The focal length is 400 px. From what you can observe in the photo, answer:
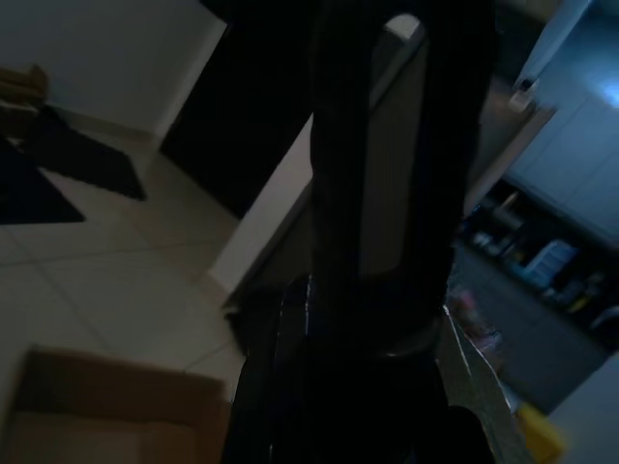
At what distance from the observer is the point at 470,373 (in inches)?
2.47

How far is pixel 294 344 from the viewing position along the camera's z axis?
0.07 m

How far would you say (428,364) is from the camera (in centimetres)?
6.6

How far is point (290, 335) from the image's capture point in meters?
0.07

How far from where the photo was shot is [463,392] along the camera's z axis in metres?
0.06

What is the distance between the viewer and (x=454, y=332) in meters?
0.07
